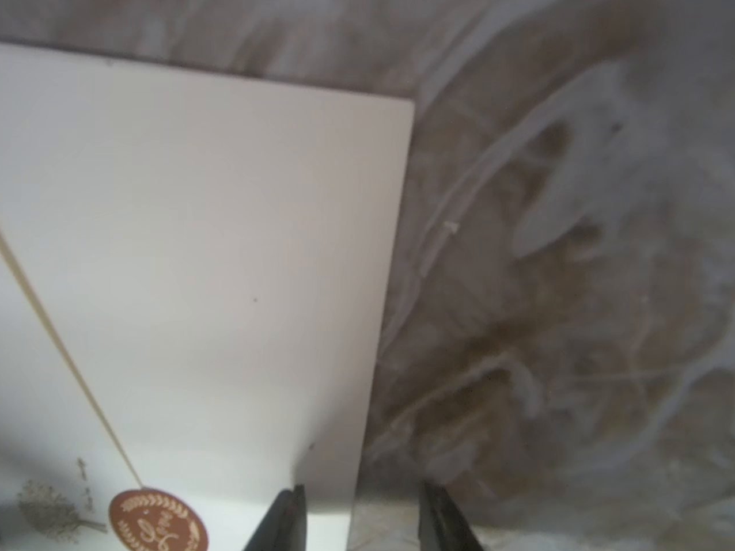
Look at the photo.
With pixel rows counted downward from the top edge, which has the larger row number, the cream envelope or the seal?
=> the seal
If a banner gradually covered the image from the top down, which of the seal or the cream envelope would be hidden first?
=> the cream envelope
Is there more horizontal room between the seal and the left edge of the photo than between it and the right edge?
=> no
